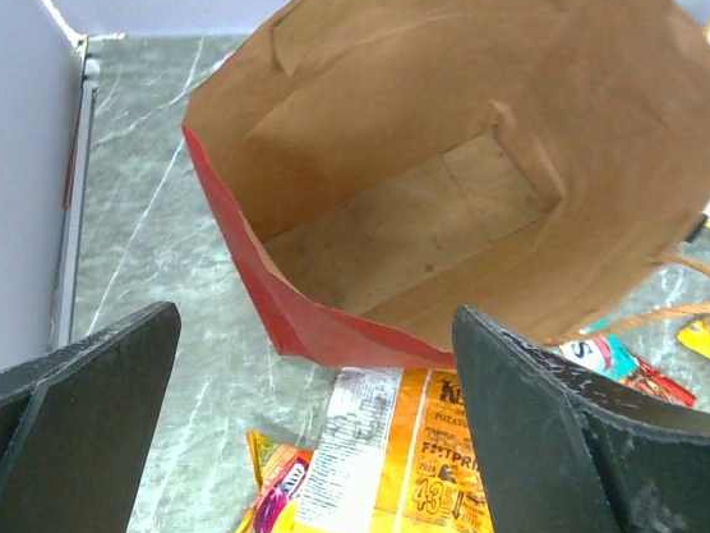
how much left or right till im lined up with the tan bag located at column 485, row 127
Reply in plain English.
Roughly 157 mm to the right for the tan bag located at column 485, row 127.
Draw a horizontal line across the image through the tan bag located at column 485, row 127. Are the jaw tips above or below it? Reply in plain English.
In the image, the jaw tips are below the tan bag located at column 485, row 127.
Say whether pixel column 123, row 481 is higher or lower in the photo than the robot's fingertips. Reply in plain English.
In the photo, pixel column 123, row 481 appears lower than the robot's fingertips.
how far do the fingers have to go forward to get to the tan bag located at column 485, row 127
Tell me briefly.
Something like 367 mm.
